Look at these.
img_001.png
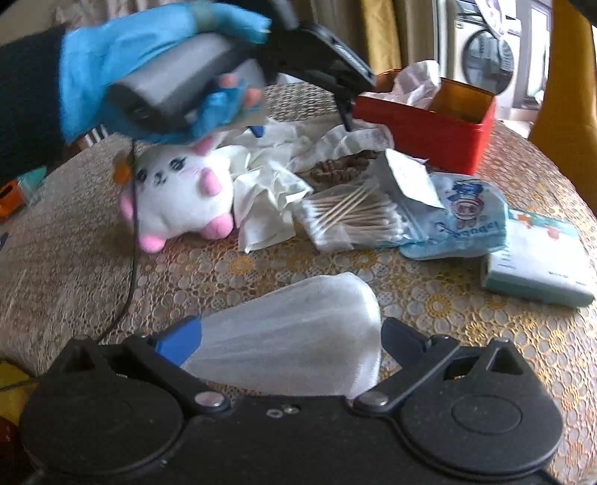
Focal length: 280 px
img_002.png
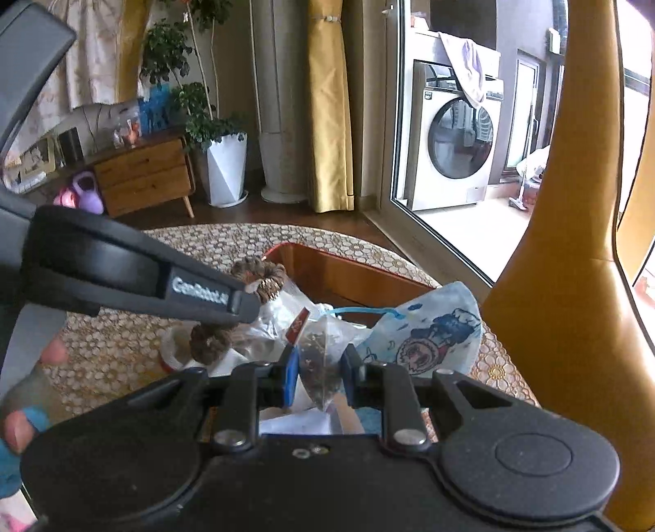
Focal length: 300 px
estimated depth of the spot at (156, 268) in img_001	24.1 cm
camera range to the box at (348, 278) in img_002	29.4 cm
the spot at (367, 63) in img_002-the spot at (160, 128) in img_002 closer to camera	the spot at (367, 63) in img_002
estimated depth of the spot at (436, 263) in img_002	111.6 cm
